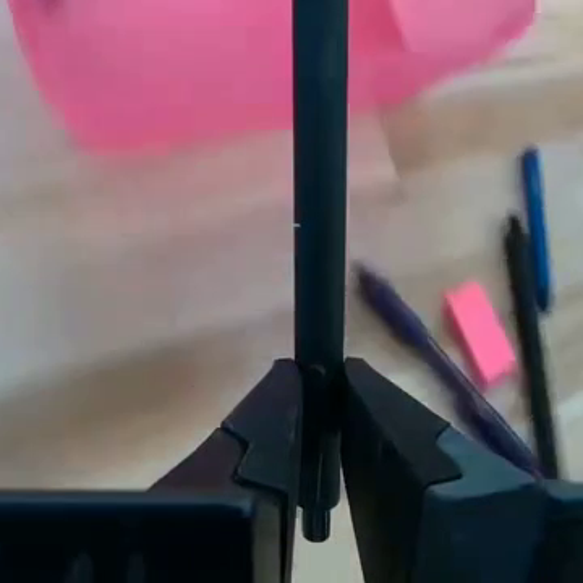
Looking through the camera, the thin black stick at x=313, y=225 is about 3.7 inches away.
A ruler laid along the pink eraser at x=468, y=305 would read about 1.9 inches.
